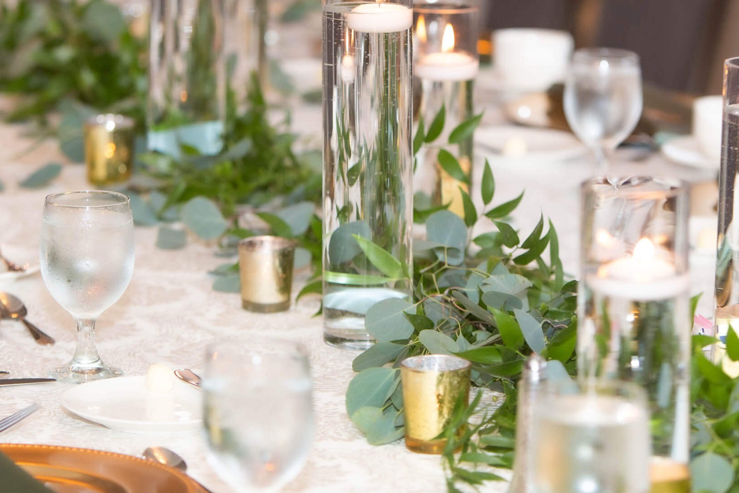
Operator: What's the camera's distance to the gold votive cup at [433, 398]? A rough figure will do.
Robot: approx. 1.58 m
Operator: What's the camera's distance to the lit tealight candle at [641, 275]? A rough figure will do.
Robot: approx. 1.46 m
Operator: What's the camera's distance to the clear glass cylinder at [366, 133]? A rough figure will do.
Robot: approx. 1.77 m
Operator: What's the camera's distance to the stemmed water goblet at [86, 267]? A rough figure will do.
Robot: approx. 1.69 m
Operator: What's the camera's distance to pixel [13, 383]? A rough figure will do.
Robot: approx. 1.71 m
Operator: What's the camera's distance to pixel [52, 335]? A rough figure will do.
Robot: approx. 1.83 m
